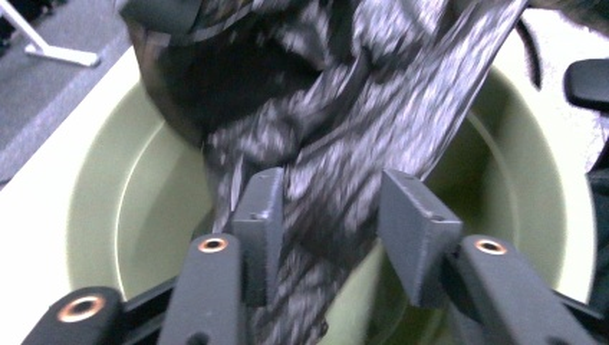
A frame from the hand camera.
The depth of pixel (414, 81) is 14.1 centimetres.
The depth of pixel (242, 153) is 15.0 centimetres.
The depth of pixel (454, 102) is 13.5 centimetres.
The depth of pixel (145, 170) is 18.7 centimetres.
